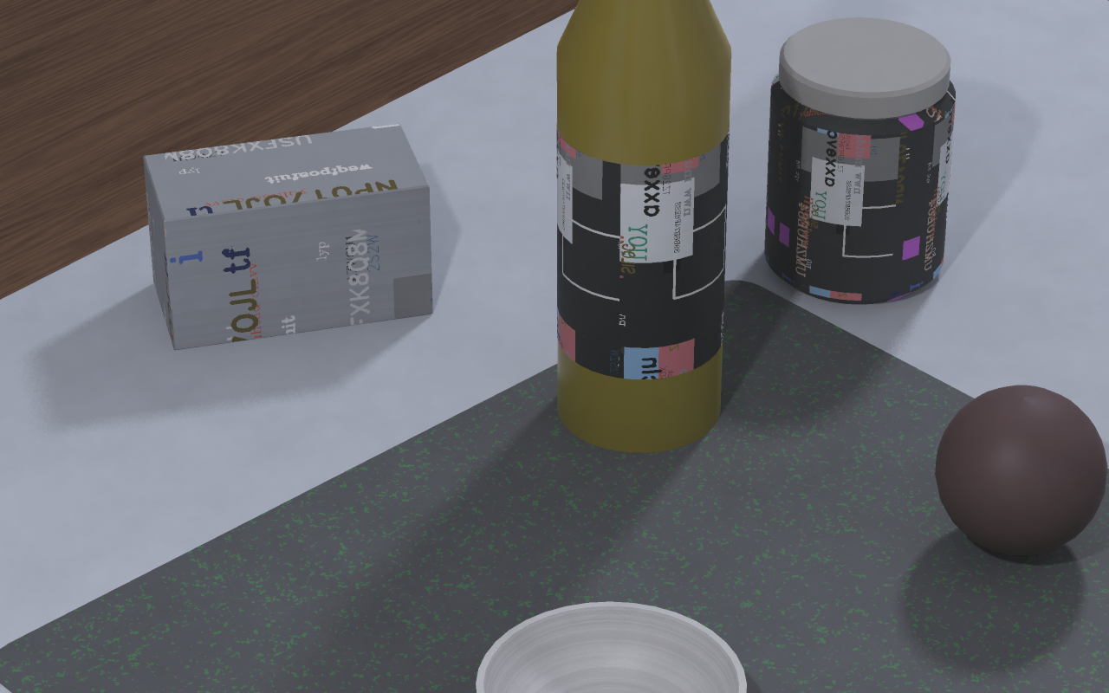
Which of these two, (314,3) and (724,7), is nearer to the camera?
(724,7)

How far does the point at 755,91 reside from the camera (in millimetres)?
1730

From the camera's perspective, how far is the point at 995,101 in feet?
5.640

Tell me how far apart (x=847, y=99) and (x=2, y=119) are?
171.7 centimetres

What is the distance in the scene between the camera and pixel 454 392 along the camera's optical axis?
1.477 meters

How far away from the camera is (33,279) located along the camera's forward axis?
9.203ft

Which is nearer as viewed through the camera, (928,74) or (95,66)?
(928,74)

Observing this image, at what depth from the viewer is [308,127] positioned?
9.978ft

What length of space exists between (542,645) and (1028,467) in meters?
0.219

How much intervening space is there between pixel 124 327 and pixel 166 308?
2.7 cm

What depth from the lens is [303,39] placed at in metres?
3.199

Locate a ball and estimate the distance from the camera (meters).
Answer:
(1021, 470), 1.321 meters

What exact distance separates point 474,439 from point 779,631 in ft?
0.639

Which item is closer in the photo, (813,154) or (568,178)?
(568,178)

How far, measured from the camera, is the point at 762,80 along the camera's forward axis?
1741 millimetres

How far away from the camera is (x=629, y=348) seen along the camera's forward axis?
55.28 inches

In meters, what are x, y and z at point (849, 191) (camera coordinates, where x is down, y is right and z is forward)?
(-0.074, 0.141, 1.502)

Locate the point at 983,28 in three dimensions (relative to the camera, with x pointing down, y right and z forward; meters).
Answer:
(-0.182, 0.245, 1.794)
